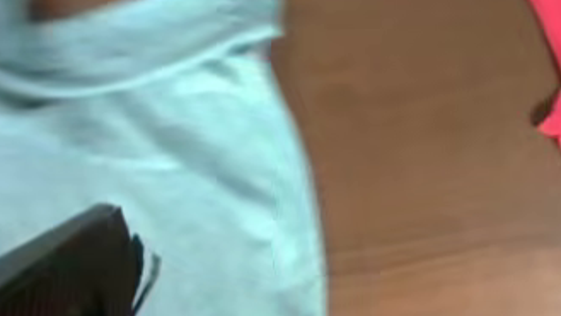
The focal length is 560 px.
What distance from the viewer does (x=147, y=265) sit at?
51.9cm

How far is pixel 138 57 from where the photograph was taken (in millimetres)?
543

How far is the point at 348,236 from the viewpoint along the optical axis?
0.475 m

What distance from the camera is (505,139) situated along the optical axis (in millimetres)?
446

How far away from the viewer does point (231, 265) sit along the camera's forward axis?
50.0cm

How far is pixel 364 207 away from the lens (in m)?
0.473

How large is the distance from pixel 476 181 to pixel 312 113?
0.507ft

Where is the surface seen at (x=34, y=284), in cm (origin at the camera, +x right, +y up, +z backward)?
(-3.2, -1.7, -8.0)

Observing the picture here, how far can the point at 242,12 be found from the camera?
51.9 cm

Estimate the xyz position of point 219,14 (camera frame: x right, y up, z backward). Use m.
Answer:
(-0.055, 0.133, -0.525)

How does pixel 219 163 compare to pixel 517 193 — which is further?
pixel 219 163

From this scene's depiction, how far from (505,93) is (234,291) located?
0.290 metres

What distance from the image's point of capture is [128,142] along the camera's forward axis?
537 millimetres

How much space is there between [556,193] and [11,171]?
49.6 cm

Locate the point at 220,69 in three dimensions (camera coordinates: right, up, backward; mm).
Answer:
(-52, 81, -520)

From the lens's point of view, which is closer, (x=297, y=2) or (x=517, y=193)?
(x=517, y=193)

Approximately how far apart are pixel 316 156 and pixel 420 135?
9.3cm

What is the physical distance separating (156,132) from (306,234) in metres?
0.168

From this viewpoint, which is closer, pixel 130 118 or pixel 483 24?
pixel 483 24

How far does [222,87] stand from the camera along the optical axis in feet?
1.699

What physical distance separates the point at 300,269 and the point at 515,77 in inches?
9.74
